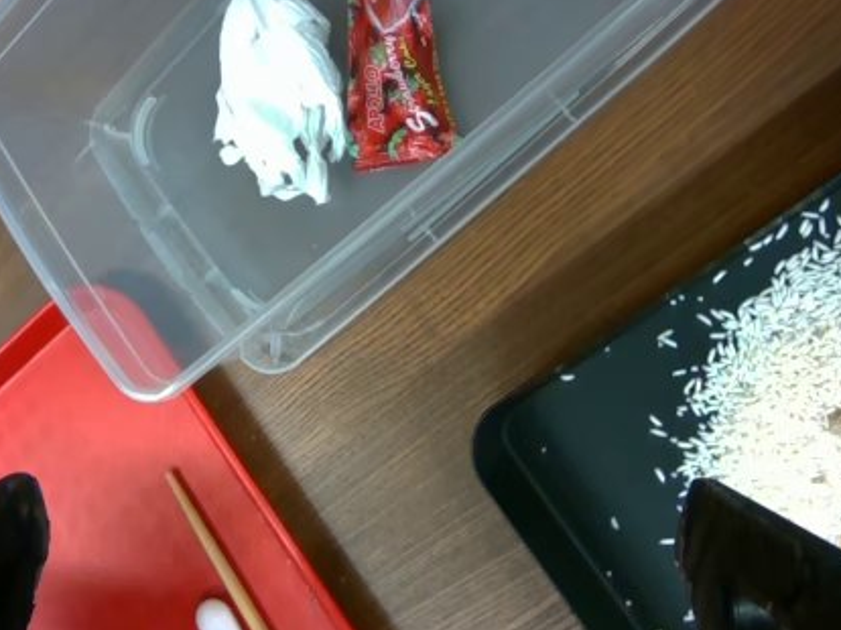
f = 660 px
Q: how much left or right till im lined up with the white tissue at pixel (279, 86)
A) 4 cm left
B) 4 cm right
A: A) 4 cm left
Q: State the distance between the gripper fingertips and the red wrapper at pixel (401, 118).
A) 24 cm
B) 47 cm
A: A) 24 cm
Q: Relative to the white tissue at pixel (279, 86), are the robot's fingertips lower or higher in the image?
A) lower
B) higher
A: A) lower
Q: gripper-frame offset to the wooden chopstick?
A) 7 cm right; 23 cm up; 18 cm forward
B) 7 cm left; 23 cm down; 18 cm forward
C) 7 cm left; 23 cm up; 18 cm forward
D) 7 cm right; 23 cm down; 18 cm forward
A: B) 7 cm left; 23 cm down; 18 cm forward
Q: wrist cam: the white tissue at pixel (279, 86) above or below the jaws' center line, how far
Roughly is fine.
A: 2 cm up
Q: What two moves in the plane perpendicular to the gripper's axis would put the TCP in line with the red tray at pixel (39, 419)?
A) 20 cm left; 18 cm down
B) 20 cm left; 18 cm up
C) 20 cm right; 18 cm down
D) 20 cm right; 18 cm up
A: A) 20 cm left; 18 cm down
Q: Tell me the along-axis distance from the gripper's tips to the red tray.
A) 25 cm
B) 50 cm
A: A) 25 cm
